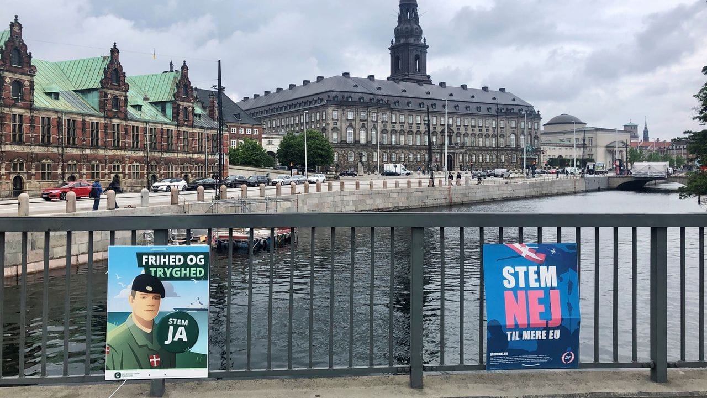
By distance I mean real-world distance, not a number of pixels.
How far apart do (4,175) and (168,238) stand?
49.7 meters

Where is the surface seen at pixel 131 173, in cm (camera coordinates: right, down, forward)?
(-2181, -247, 6100)

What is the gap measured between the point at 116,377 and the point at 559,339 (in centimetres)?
323

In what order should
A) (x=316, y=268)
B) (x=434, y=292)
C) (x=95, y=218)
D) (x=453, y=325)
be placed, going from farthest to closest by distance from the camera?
(x=316, y=268), (x=434, y=292), (x=453, y=325), (x=95, y=218)

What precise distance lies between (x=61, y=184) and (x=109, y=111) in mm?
9819

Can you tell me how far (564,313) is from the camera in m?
4.65

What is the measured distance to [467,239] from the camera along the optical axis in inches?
1419

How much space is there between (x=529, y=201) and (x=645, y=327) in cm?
5840

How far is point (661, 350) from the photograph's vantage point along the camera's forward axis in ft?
15.5

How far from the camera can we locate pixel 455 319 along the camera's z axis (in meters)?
17.5

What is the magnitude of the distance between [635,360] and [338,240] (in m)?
31.2

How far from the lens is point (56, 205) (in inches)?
1351

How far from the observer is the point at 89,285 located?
14.8ft

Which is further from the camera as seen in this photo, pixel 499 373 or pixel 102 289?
pixel 102 289

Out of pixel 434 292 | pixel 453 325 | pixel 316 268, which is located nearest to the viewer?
pixel 453 325

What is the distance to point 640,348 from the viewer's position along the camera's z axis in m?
15.2

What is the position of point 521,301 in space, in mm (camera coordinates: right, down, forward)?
(1241, 758, 4602)

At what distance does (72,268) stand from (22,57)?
96.4 ft

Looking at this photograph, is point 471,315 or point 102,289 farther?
point 102,289

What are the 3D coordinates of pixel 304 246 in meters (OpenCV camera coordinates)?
(-2.62, 2.56, 33.38)

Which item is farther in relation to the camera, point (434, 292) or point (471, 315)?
point (434, 292)

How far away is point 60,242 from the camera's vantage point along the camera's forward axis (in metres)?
24.8

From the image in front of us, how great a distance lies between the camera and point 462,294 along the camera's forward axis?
17.0 ft
